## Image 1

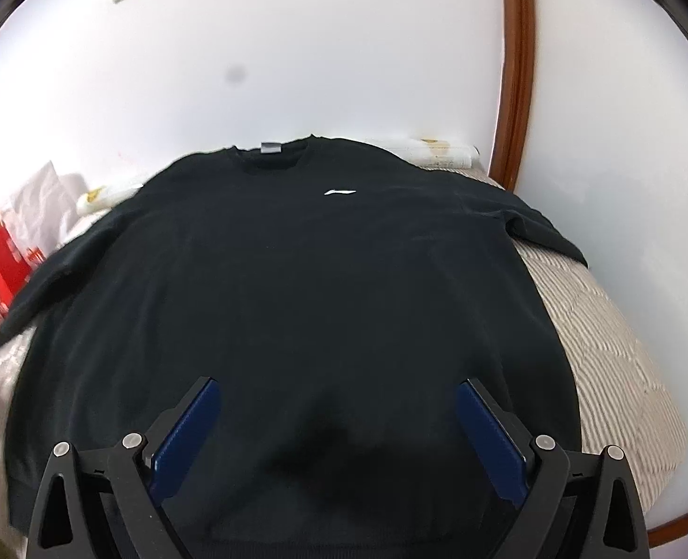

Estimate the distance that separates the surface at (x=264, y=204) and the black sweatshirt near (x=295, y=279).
6.4 inches
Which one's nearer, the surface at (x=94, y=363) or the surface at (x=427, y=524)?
The surface at (x=427, y=524)
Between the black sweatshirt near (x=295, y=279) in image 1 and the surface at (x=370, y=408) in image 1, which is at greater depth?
The black sweatshirt near (x=295, y=279) in image 1
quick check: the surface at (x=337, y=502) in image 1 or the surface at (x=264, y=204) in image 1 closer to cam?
The surface at (x=337, y=502) in image 1
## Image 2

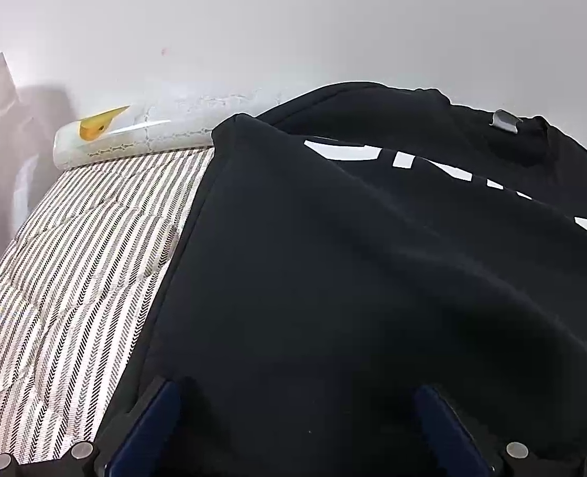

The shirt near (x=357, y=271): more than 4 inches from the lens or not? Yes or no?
Yes
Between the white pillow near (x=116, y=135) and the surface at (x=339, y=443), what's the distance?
11.8 inches
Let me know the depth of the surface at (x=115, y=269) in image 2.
6.7 inches
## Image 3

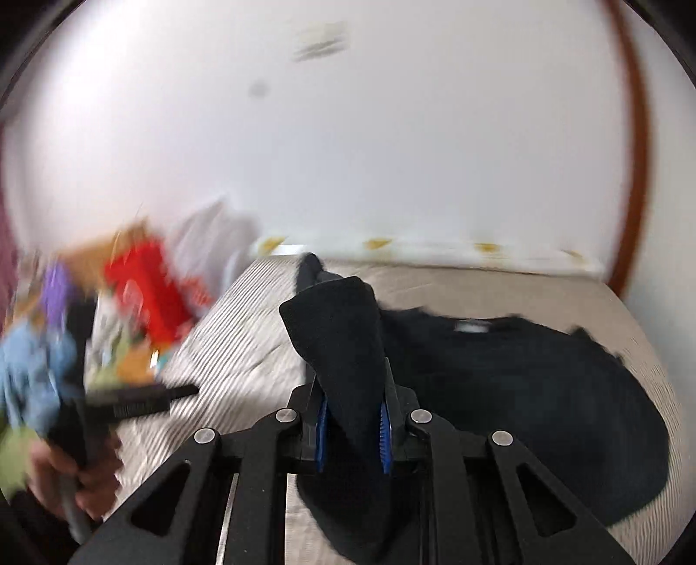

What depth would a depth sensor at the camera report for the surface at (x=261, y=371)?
12.6 inches
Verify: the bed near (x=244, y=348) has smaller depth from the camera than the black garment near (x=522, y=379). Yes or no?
No
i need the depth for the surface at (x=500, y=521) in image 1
4.1 inches
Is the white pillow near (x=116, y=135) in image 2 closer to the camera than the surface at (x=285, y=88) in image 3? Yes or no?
Yes
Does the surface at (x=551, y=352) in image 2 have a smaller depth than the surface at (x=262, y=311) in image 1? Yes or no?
Yes
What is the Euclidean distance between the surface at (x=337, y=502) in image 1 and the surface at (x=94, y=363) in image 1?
9.1 inches
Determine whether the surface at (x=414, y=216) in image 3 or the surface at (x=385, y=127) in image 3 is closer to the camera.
The surface at (x=385, y=127) in image 3
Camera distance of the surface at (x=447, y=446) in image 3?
2.5 inches
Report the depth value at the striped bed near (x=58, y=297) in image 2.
6.0 inches
